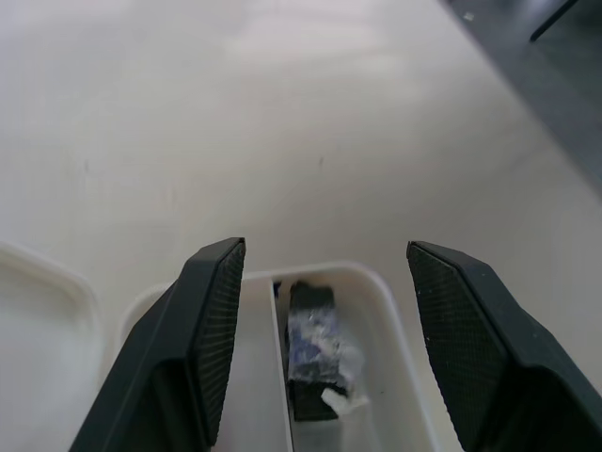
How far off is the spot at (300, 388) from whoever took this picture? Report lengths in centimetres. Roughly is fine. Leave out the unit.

11

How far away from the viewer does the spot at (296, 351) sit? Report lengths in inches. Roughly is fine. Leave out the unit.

5

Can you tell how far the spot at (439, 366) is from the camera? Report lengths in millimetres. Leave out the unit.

80

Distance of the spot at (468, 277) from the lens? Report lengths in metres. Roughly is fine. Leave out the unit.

0.07

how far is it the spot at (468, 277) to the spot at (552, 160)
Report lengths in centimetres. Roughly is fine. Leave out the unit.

15

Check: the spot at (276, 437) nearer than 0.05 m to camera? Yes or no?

no

